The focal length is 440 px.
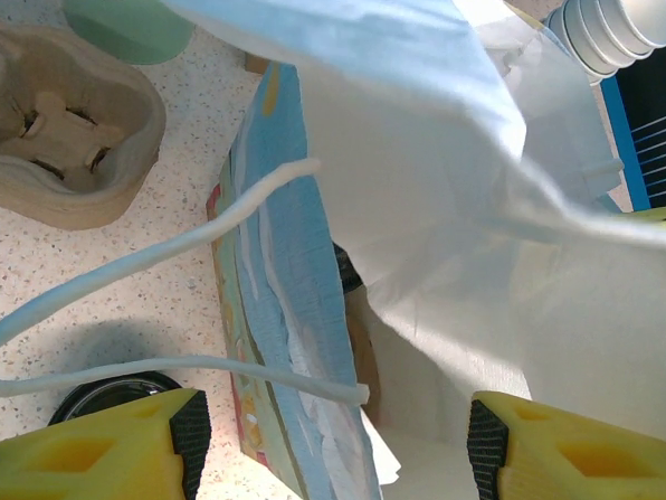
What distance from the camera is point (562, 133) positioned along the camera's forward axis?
0.204 meters

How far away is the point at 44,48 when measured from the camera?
265mm

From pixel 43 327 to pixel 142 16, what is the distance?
0.786 ft

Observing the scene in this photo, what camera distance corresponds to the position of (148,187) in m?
0.357

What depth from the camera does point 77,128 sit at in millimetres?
295

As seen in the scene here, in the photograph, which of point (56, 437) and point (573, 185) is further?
point (573, 185)

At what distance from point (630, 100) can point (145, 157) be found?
0.764 metres

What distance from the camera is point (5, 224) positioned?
1.013 feet

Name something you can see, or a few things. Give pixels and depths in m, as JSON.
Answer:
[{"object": "brown cardboard cup tray", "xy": [50, 130], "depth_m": 0.287}]

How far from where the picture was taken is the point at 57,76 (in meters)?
0.279

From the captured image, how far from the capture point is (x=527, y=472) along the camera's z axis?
0.065 metres

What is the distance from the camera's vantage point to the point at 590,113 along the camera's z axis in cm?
19.8

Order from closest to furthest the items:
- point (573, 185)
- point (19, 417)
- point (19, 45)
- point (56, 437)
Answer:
point (56, 437)
point (573, 185)
point (19, 45)
point (19, 417)

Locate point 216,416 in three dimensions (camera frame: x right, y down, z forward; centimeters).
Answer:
(-9.3, 13.3, 34.4)

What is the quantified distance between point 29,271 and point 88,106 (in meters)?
0.126

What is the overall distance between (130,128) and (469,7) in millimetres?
228

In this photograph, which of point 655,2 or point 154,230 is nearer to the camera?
point 154,230

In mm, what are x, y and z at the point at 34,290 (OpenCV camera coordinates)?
(-215, 29, 308)
